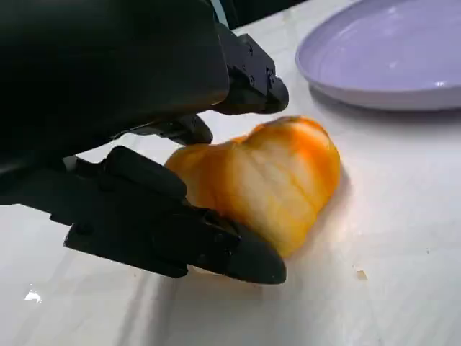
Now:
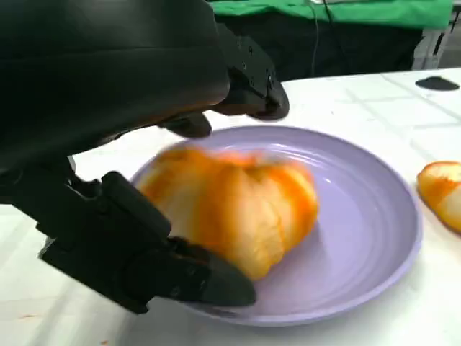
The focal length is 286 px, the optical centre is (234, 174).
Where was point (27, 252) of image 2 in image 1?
[233, 127]
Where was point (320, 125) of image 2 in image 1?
out of view
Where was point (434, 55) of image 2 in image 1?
out of view
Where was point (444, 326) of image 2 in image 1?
out of view
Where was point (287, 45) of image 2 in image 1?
out of view
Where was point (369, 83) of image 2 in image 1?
out of view
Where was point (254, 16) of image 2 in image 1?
out of view
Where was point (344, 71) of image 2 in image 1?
out of view
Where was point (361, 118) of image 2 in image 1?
out of view
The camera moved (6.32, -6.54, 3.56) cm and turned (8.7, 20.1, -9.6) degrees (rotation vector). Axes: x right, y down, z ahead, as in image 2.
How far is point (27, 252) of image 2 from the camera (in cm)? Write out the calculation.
In image 1: (233, 127)
Lens distortion: small
With the camera's turn undone = (233, 127) rotated by (-8.7, -20.1, 9.6) degrees = (134, 161)
Shift in x = 134 - 27 = 107 px
Pixels from centre = 134 - 234 = -100 px
Depth = (focal length · move right - pixels from centre · move ahead) / shift = (286 · 6.32 - (-100) · 3.56) / 107 = (1807.52 - (-356)) / 107 = 2163.52 / 107 = 20.2 cm
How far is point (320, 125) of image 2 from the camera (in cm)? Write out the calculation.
In image 1: out of view, so can't triangulate
Estimated depth ≈ 34.6 cm
